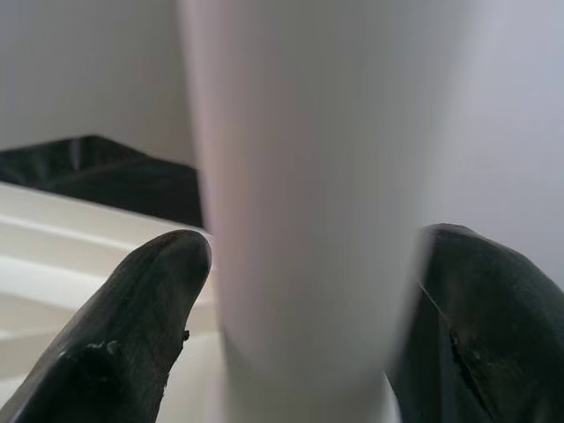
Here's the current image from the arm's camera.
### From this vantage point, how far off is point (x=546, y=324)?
57 millimetres

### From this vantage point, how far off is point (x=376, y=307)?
69 millimetres

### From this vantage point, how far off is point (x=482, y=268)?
69 millimetres

